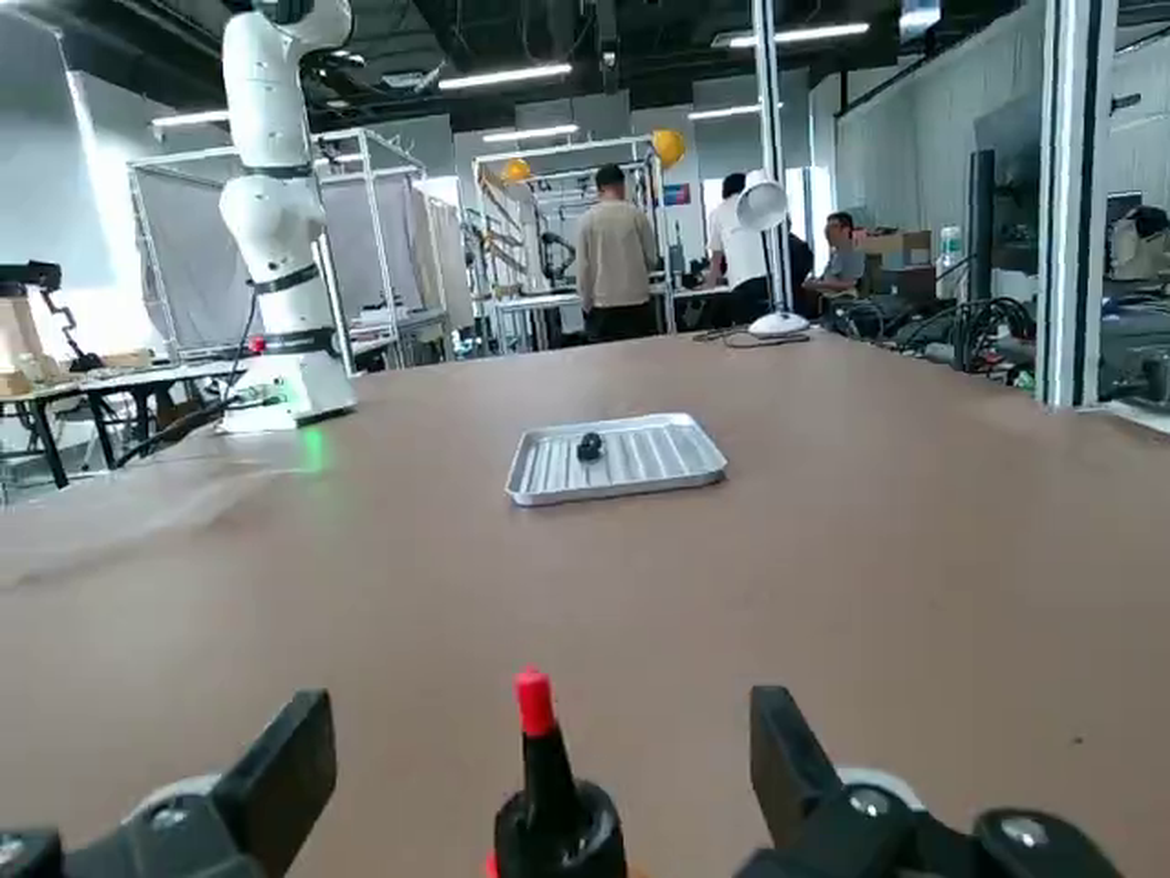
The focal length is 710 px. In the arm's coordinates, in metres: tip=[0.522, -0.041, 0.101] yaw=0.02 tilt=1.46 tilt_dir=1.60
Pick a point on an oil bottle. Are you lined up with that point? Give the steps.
Oil bottle: pixel (543, 789)
Going straight down, the gripper lands: below the image
Offset right in the image ≈ 0.001 m
Offset up in the image ≈ -0.036 m (as if seen from straight overhead; perspective puts the point's pixel above the landing spot)
Image right, in the arm's axes = (cos(yaw), sin(yaw)) = (cos(0.02), sin(0.02)) = (1.000, 0.020)
Image up, in the arm's axes = (-sin(yaw), cos(yaw)) = (-0.020, 1.000)
Move = offset right × image right + offset up × image up = 0.001 × (1.000, 0.020) + (-0.036) × (-0.020, 1.000) = (0.002, -0.036) m
Goal = tip + move = (0.522, -0.041) + (0.002, -0.036) = (0.524, -0.077) m
Distance to move = √(0.002² + (-0.036)²) = 0.036 m
Lined up (within 0.02 m)? 0.036 ≥ 0.02, so no
